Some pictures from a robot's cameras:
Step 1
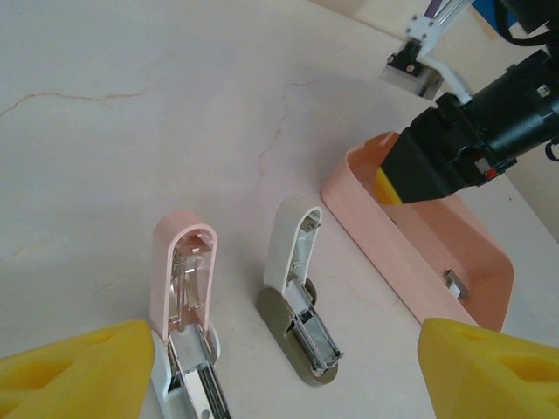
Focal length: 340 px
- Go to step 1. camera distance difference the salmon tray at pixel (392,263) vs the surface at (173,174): 3.9 cm.
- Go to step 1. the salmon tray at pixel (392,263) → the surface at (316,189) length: 8.9 cm.
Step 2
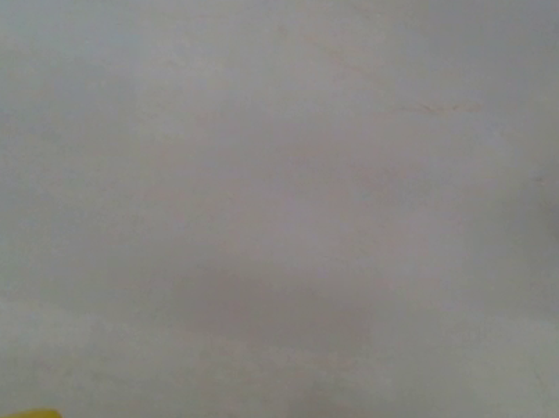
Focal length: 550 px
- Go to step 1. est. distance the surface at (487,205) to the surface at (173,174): 46.5 cm.
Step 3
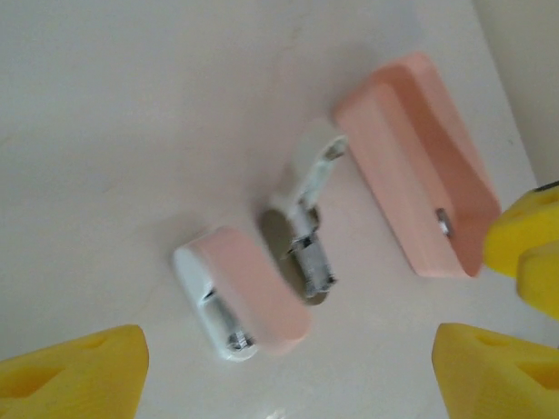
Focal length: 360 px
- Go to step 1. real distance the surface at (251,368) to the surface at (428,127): 20.6 cm.
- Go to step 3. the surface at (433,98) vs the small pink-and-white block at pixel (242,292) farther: The surface at (433,98).
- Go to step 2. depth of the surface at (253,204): 16.4 cm.
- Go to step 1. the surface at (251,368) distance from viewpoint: 18.6 cm.
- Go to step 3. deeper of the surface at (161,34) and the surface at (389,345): The surface at (389,345).
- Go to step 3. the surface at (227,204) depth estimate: 20.4 cm.
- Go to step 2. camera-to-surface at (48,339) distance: 13.0 cm.
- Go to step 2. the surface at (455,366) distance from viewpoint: 15.6 cm.
